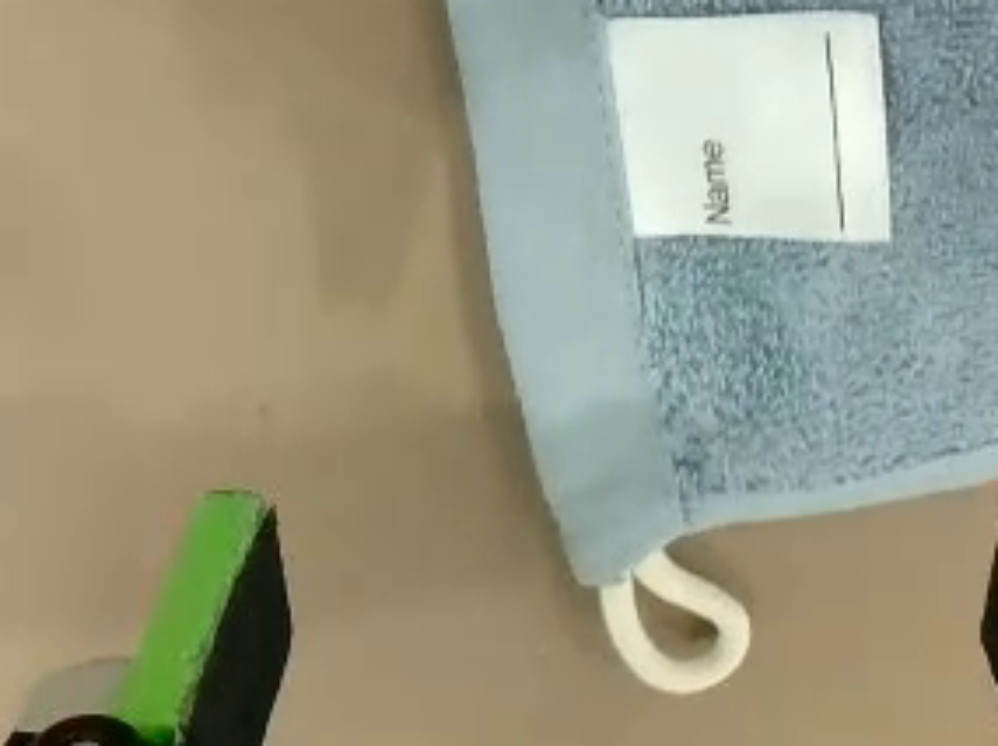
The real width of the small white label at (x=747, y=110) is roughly 4 centimetres.
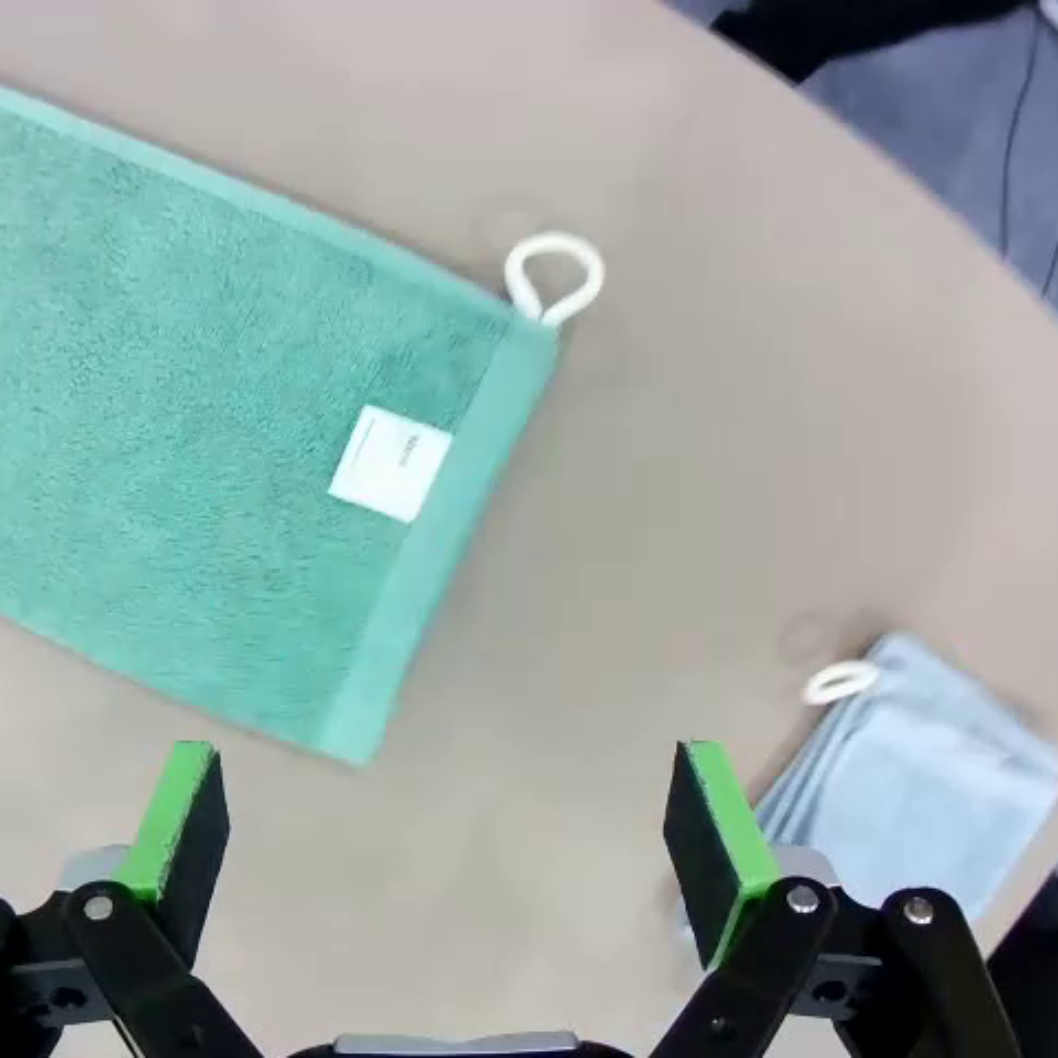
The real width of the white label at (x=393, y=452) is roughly 3 centimetres.
